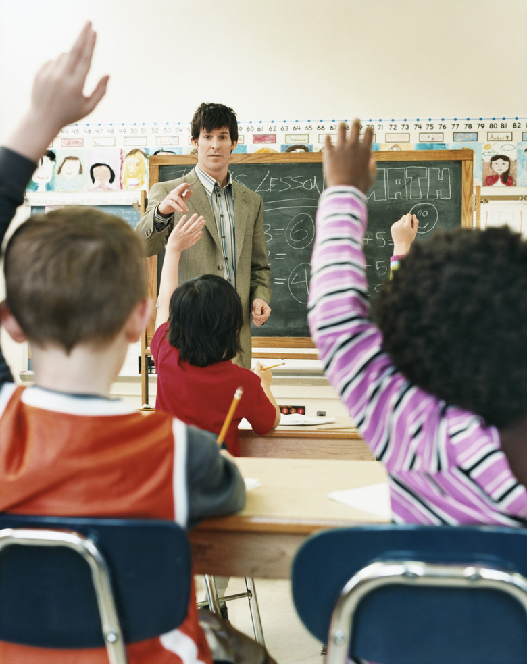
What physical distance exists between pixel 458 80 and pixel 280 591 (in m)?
3.41

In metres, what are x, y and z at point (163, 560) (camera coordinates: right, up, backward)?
(-0.11, -0.26, -0.70)

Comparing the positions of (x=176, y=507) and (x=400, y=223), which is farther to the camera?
(x=400, y=223)

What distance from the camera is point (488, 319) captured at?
2.31ft

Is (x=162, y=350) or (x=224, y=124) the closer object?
(x=162, y=350)

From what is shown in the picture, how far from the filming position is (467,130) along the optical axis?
13.5 feet

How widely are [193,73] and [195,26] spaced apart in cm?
33

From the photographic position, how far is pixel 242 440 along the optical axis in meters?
1.97

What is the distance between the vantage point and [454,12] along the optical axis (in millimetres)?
4117

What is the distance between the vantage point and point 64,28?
4434mm

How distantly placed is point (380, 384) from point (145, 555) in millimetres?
339

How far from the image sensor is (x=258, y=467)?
114 cm

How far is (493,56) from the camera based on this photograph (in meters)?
4.10

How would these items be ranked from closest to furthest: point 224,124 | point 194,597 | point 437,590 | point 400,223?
1. point 437,590
2. point 194,597
3. point 400,223
4. point 224,124

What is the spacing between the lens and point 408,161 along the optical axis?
3.77m

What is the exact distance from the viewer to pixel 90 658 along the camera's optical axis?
2.48 feet

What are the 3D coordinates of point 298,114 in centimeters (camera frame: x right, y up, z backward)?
(24, 148, -424)

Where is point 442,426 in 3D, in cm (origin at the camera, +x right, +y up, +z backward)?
(21, -11, -73)

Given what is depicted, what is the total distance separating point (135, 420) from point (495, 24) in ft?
14.2

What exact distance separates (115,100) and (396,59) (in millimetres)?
1949

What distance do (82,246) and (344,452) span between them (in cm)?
135

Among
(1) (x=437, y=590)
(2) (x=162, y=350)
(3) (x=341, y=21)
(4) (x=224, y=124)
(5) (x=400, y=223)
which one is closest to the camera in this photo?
(1) (x=437, y=590)

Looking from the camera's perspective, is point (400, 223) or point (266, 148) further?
point (266, 148)
